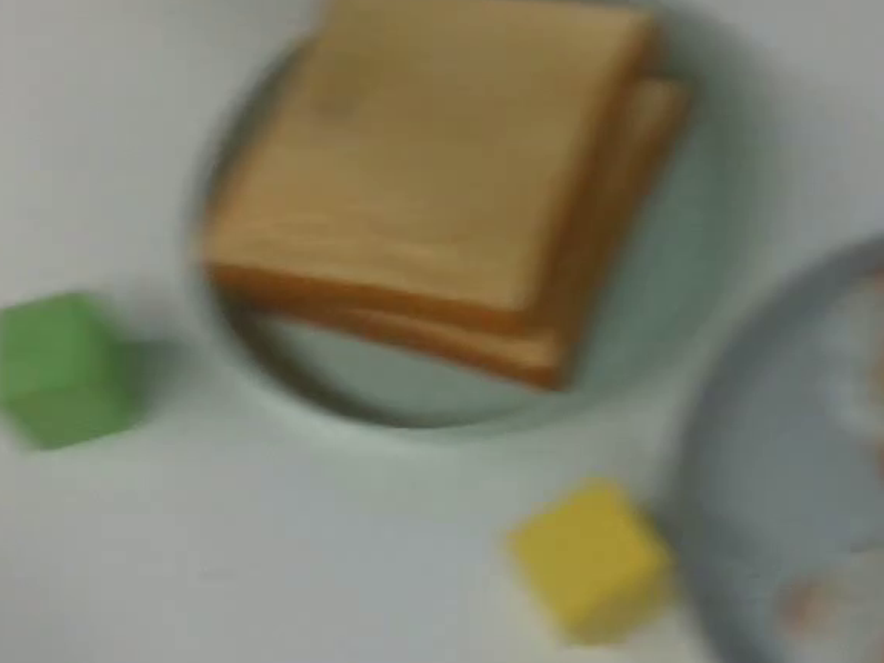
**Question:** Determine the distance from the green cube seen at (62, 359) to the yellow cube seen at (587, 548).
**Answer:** 0.181 metres

